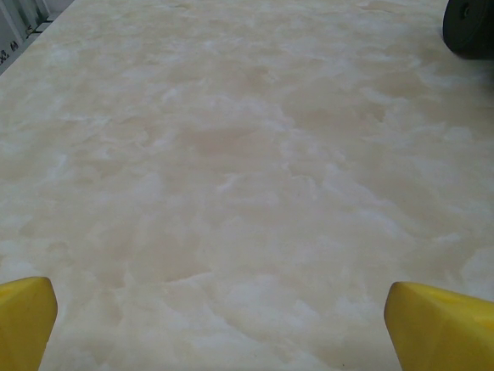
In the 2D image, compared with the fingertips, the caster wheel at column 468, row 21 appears higher.
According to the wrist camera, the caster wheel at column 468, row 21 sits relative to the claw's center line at 6.6 cm up.
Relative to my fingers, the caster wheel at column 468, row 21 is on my right.
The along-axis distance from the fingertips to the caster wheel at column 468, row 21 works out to 21.5 cm.
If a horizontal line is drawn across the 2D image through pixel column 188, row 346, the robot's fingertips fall above it.
